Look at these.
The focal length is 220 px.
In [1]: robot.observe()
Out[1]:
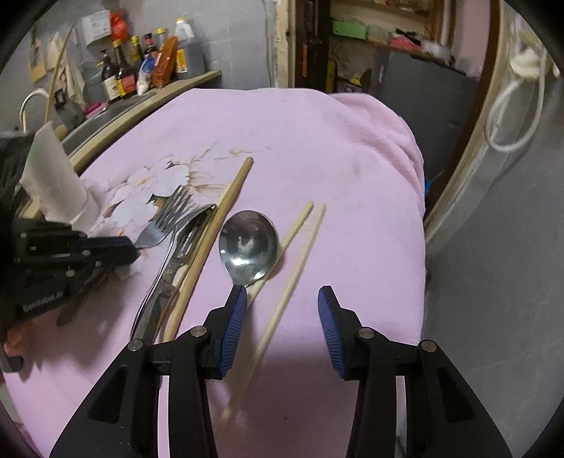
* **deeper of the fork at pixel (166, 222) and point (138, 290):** The fork at pixel (166, 222).
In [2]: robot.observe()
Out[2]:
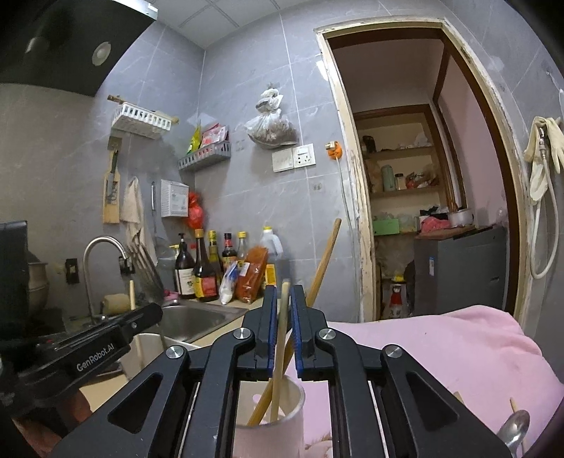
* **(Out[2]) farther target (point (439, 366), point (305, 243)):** Point (305, 243).
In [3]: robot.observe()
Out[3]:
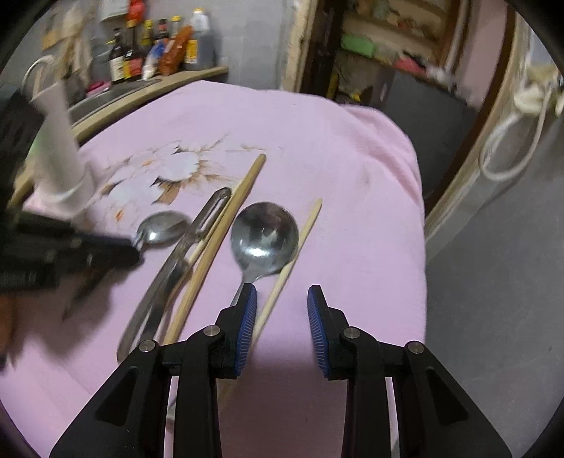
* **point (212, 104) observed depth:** 29.6 cm.
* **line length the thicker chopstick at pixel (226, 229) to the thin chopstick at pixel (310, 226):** 6.3 cm.
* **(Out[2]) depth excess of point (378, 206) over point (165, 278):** 106.0 cm.
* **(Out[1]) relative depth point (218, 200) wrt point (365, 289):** 5.7 cm.
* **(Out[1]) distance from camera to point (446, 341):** 55.0 cm.
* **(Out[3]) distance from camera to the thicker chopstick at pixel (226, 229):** 15.3 cm.
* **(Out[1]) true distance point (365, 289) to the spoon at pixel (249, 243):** 8.0 cm.
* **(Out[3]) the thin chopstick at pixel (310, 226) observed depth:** 16.5 cm.
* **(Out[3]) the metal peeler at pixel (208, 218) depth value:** 15.8 cm.
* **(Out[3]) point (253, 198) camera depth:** 17.8 cm.
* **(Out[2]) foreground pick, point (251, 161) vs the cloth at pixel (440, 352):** The cloth at pixel (440, 352).
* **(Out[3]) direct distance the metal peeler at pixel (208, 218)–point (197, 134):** 14.6 cm.
